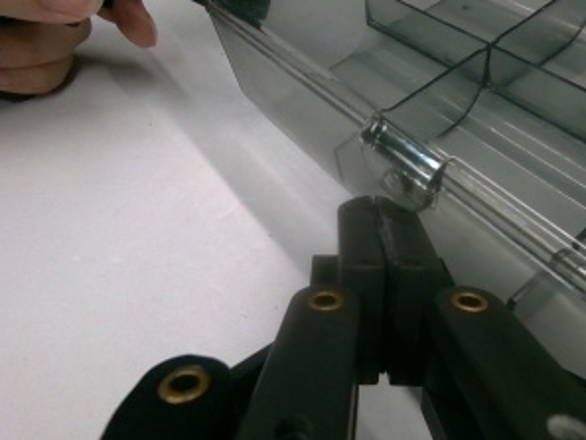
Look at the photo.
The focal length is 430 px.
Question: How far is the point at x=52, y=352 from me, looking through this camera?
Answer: 13.1 centimeters

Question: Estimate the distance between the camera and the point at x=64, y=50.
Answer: 19.7 centimeters

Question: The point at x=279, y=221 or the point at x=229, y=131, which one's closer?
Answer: The point at x=279, y=221

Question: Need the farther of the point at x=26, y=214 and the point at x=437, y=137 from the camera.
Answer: The point at x=26, y=214

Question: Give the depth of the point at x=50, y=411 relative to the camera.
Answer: 12.1 centimeters

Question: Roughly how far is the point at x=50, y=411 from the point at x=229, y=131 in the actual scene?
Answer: 10.5 centimeters

